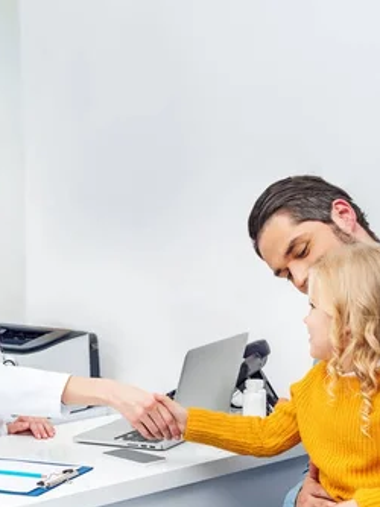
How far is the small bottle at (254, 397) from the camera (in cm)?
229.7
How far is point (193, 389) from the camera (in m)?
2.176
